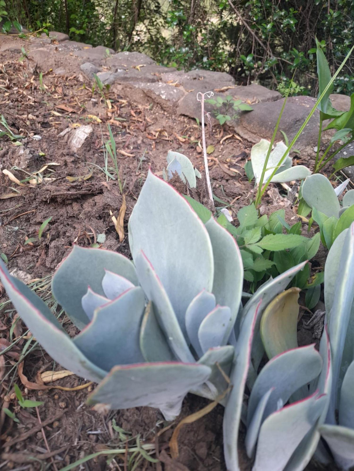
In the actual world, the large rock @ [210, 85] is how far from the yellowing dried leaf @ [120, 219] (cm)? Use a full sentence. The direct distance between the large rock @ [210, 85] and the yellowing dried leaf @ [120, 219] works out to 66.5 centimetres.
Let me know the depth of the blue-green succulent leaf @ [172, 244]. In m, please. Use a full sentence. From where the picture was taken, the blue-green succulent leaf @ [172, 244] is about 0.501 metres away.
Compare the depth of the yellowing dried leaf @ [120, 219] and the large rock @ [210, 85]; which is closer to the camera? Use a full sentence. Depth-wise, of the yellowing dried leaf @ [120, 219] and the large rock @ [210, 85], the nearer is the yellowing dried leaf.
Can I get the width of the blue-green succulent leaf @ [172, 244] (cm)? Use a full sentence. The true width of the blue-green succulent leaf @ [172, 244] is 8.5 centimetres.
